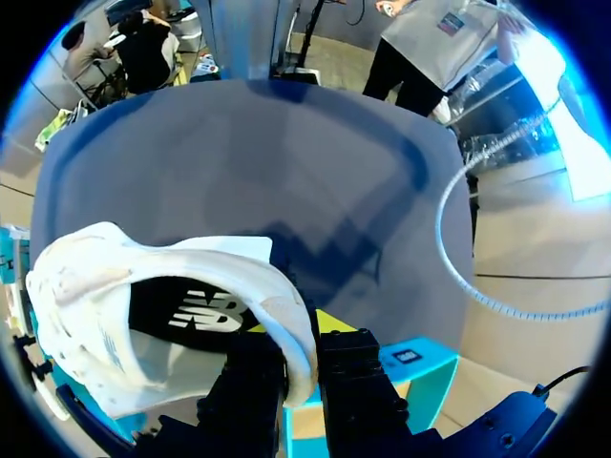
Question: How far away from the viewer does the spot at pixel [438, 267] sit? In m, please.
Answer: 0.439 m

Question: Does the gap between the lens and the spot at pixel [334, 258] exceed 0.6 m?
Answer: No

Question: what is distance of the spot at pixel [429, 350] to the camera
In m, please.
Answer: 0.328 m

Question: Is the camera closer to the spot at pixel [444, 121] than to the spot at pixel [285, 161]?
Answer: No

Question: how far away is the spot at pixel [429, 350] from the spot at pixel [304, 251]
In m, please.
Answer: 0.361 m

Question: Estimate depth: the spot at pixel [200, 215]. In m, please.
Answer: 0.347 m

